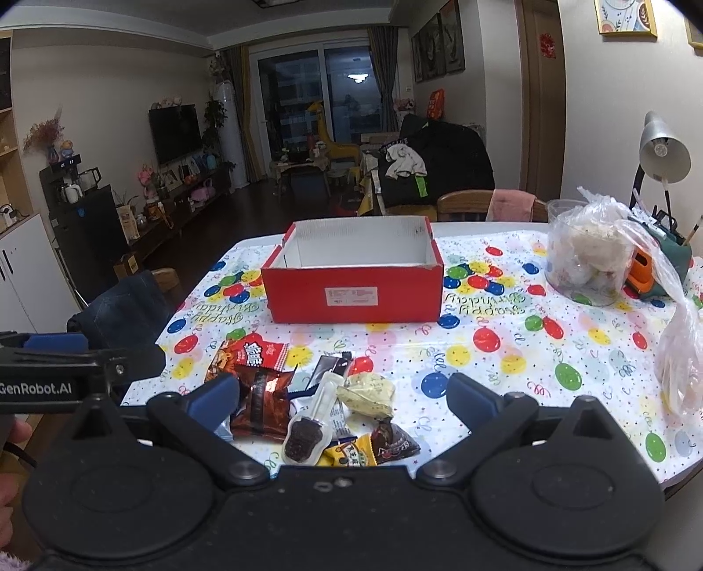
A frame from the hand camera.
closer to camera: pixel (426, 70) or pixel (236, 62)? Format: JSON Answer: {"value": "pixel (426, 70)"}
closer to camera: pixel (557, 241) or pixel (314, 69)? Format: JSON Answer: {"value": "pixel (557, 241)"}
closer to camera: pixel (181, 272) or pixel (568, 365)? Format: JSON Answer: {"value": "pixel (568, 365)"}
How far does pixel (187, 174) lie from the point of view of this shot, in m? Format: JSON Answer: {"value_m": 3.64}
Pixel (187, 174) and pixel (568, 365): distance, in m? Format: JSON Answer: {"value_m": 4.34}
